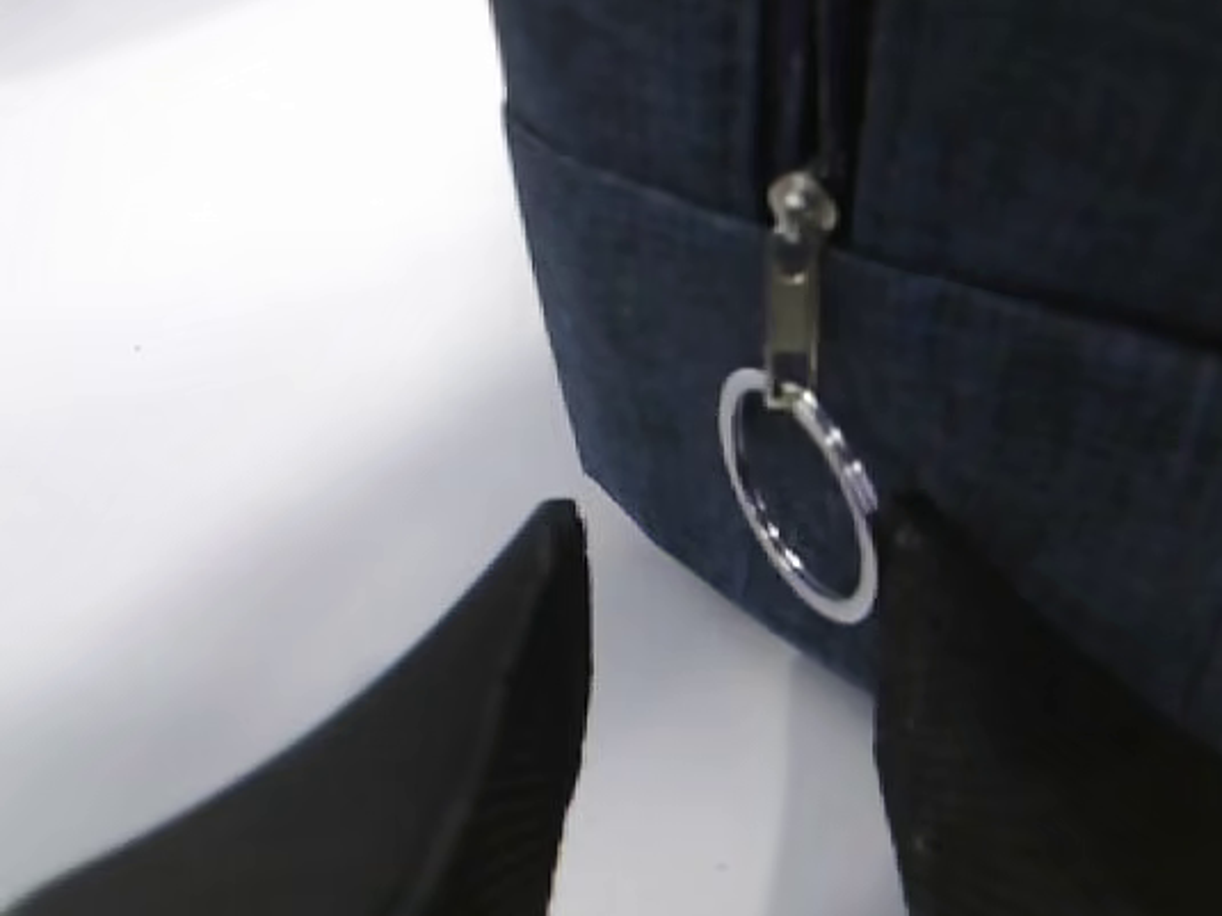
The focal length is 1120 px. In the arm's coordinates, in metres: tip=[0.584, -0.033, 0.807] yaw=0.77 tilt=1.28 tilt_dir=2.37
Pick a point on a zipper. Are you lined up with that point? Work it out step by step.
Zipper: pixel (793, 277)
Where the gripper would land if lowered straight down: (756, 811)
Error right in the image: about 0.010 m
Error up in the image: about 0.014 m
Image right, in the arm's axes = (cos(yaw), sin(yaw)) = (cos(0.77), sin(0.77)) = (0.718, 0.696)
Image up, in the arm's axes = (-sin(yaw), cos(yaw)) = (-0.696, 0.718)
Move = error right * image right + error up * image up = 0.010 * (0.718, 0.696) + 0.014 * (-0.696, 0.718) = (-0.003, 0.017) m
Target = tip + move = (0.584, -0.033) + (-0.003, 0.017) = (0.581, -0.016) m
Length of the move = sqrt((-0.003)^2 + 0.017^2) = 0.017 m
Lined up (within 0.02 m)? 0.017 < 0.02, so yes
